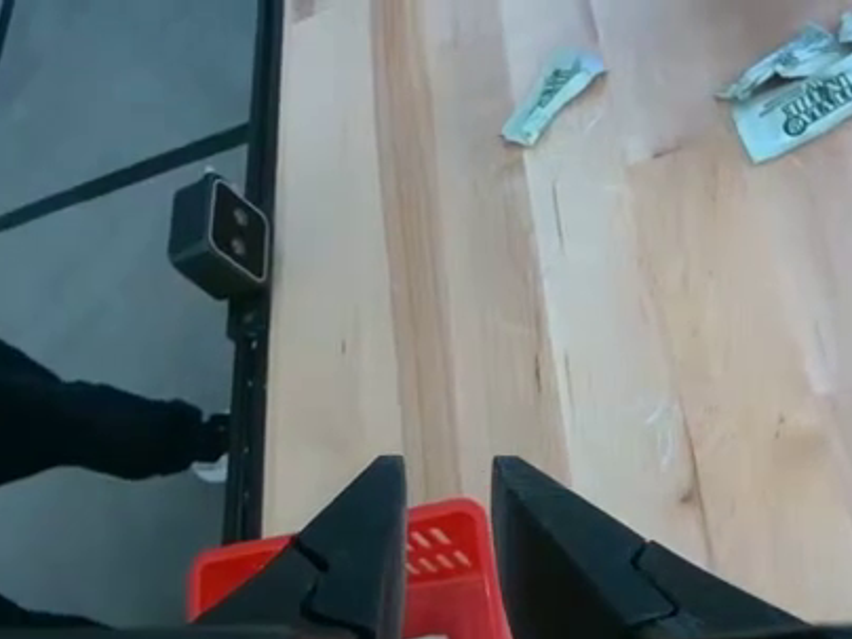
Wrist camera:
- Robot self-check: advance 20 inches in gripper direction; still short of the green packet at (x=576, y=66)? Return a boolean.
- False
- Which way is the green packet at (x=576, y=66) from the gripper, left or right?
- The answer is right.
